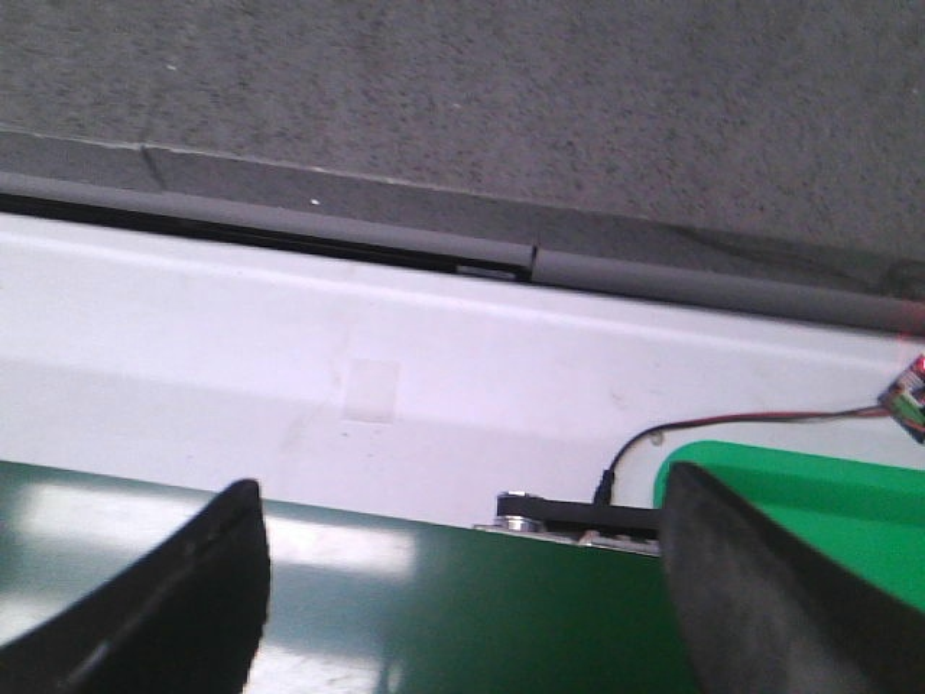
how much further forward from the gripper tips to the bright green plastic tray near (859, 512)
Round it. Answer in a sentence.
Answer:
To be level with the bright green plastic tray near (859, 512), the gripper must still advance 24 centimeters.
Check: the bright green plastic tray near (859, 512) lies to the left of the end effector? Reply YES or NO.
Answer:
NO
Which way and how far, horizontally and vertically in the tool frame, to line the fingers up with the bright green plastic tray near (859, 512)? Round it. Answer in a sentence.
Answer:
The alignment correction needed for the bright green plastic tray near (859, 512) in the gripper's frame is 22 centimeters to the right and 16 centimeters down.
